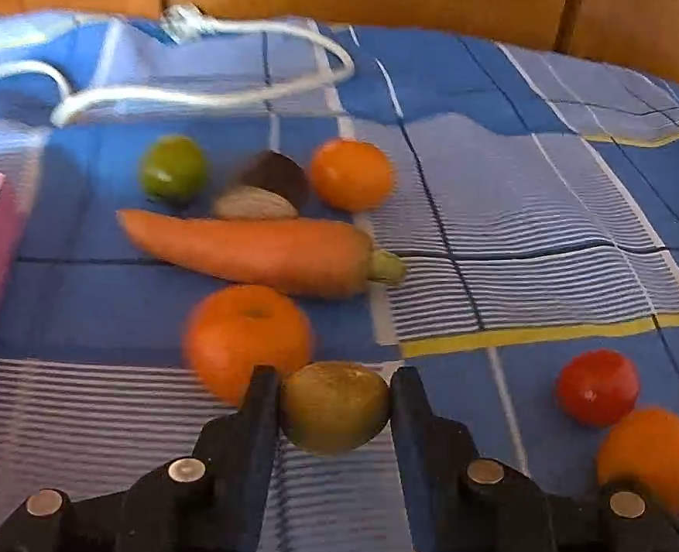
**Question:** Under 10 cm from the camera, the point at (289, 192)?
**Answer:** Nope.

